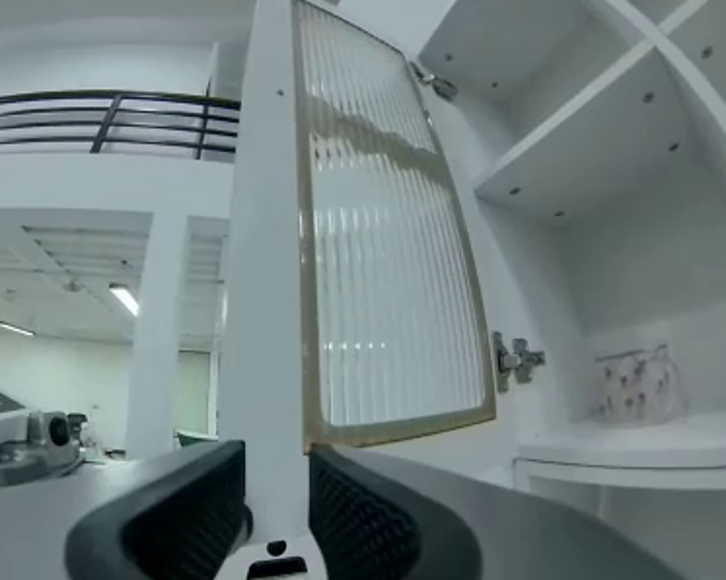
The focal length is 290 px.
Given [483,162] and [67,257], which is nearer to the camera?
[483,162]

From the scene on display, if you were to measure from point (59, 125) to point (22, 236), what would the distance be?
1.028 meters

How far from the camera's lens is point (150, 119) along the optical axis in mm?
1784

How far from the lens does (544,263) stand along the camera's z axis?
420 mm

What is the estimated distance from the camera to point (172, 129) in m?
1.828

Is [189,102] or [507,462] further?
[189,102]

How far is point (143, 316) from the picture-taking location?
48.55 inches

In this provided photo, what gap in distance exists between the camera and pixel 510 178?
0.359m

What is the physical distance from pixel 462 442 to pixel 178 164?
2.057 m

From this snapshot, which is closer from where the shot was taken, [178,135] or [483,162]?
[483,162]

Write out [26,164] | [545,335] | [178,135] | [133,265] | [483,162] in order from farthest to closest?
[133,265], [178,135], [26,164], [483,162], [545,335]

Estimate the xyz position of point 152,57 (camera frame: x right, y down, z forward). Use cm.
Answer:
(-197.8, -249.3, 208.5)

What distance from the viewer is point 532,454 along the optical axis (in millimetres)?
270

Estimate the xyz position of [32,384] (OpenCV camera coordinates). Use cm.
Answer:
(-536.4, 158.6, 278.5)

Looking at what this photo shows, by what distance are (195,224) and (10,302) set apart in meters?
3.885

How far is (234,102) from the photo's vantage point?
2148mm

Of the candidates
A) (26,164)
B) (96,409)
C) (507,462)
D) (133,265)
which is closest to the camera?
(507,462)

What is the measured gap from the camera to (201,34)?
224.6 cm

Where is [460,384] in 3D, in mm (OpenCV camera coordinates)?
(91, 84, 267)

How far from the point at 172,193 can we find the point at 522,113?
5.798 ft

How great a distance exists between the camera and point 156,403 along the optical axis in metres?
1.149

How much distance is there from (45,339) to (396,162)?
606.7cm

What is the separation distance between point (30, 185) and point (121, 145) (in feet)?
2.514
